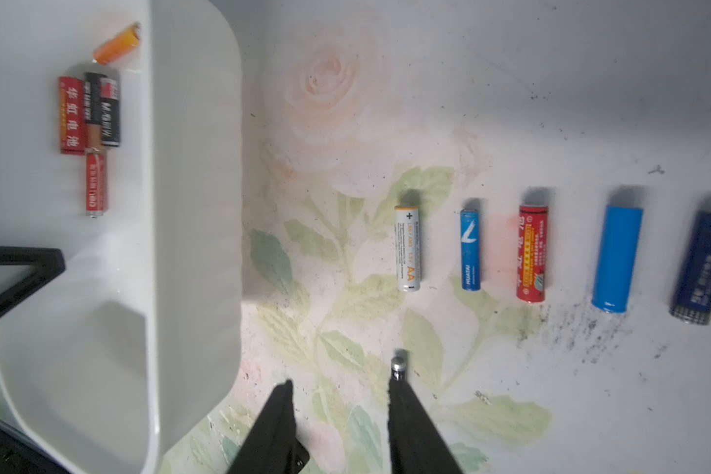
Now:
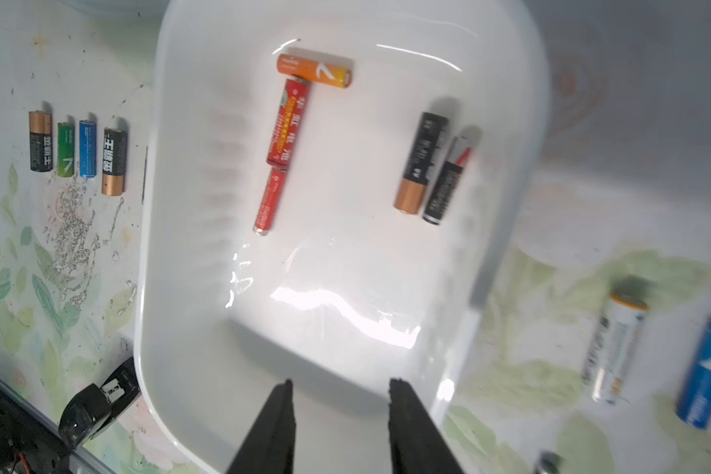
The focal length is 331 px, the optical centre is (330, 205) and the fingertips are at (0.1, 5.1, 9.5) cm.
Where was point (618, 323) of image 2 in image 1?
[398, 224]
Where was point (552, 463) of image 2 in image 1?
[402, 357]
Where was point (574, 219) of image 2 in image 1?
[365, 158]
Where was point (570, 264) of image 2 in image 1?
[372, 193]
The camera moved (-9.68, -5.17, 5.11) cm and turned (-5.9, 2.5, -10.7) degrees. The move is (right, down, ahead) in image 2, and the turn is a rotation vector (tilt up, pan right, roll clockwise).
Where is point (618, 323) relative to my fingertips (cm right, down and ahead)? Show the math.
In image 1: (398, 224)
Lens distortion: small
Without the rotation = (398, 224) rotated by (5.9, -2.5, 10.7) degrees = (382, 201)
Shift in x = 382 − 618 = -236 px
Pixels from centre = 382 − 330 = 52 px
Depth = (focal length × move right − pixels from centre × move ahead) ÷ shift = (331 × (-9.68) − 52 × 5.11) ÷ (-236) = (-3204.08 − 265.72) ÷ (-236) = -3469.8 ÷ (-236) = 14.7 cm
Right of the camera ≈ 12.8 cm
Down from the camera ≈ 4.9 cm
Offset = (right, down, depth) − fingertips = (12.8, 4.9, 14.7) − (0.1, 5.1, 9.5) = (12.7, -0.2, 5.2) cm
If I closed now, would that point be between the fingertips? no
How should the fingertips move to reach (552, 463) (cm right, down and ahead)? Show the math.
In image 1: (402, 357)
Lens distortion: small
Without the rotation = (402, 357) rotated by (5.9, -2.5, 10.7) degrees = (360, 326)
Shift in x = 360 − 552 = -192 px
Pixels from centre = 360 − 330 = 30 px
Depth = (focal length × move right − pixels from centre × move ahead) ÷ shift = (331 × (-9.68) − 30 × 5.11) ÷ (-192) = (-3204.08 − 153.3) ÷ (-192) = -3357.38 ÷ (-192) = 17.5 cm
Right of the camera ≈ 11.8 cm
Down from the camera ≈ 12.8 cm
Offset = (right, down, depth) − fingertips = (11.8, 12.8, 17.5) − (0.1, 5.1, 9.5) = (11.7, 7.7, 8.0) cm
If I closed now, would that point be between the fingertips? no
